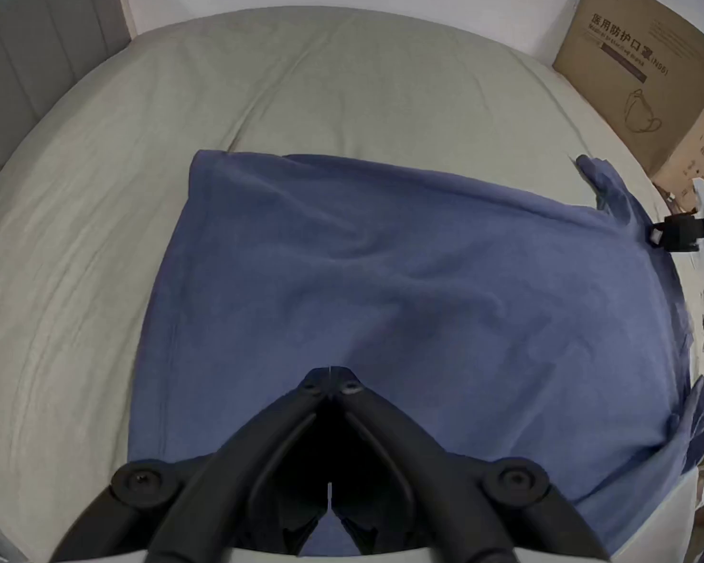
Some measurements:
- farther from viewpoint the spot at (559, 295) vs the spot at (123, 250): spot at (559, 295)
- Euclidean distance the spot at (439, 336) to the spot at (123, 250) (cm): 22.3
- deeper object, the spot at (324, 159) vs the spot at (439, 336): spot at (324, 159)
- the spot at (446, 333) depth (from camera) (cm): 15.5
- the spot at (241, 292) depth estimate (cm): 14.9
